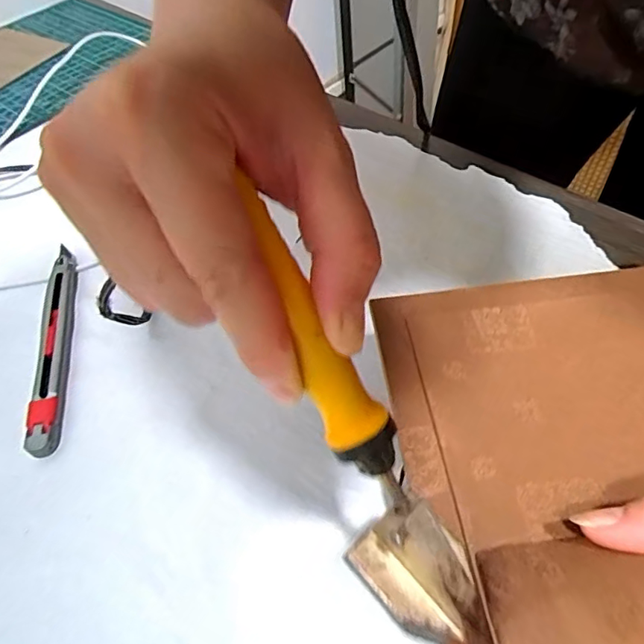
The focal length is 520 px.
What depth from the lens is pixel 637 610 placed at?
144 mm

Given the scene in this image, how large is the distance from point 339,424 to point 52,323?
0.781 feet

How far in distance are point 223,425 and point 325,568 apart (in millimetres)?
88

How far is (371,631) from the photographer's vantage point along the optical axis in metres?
0.22

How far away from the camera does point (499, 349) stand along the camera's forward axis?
0.24 m

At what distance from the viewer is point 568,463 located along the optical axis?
207 millimetres

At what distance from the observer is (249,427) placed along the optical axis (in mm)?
273

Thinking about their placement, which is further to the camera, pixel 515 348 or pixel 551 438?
pixel 515 348

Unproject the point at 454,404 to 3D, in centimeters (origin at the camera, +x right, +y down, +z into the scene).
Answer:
(5.7, 3.6, 22.4)

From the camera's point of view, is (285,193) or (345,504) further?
(345,504)

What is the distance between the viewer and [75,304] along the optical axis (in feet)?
1.09

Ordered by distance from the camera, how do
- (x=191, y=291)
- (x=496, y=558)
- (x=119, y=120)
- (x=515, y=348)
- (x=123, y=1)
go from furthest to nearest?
(x=123, y=1)
(x=515, y=348)
(x=496, y=558)
(x=191, y=291)
(x=119, y=120)

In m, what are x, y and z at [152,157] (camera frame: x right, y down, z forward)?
(-0.039, -0.038, 0.119)

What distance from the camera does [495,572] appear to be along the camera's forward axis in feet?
0.57

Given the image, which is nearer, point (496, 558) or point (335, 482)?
point (496, 558)

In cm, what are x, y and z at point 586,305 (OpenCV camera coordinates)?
(13.0, -0.8, 25.4)

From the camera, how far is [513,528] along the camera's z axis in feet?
0.63

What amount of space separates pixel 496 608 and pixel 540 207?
274 mm

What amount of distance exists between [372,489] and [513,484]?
7.1cm

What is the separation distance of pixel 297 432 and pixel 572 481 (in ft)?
0.42

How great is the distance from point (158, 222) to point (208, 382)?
0.17 meters

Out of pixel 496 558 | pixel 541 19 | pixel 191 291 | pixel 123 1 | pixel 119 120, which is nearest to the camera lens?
pixel 119 120

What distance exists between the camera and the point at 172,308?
0.464ft
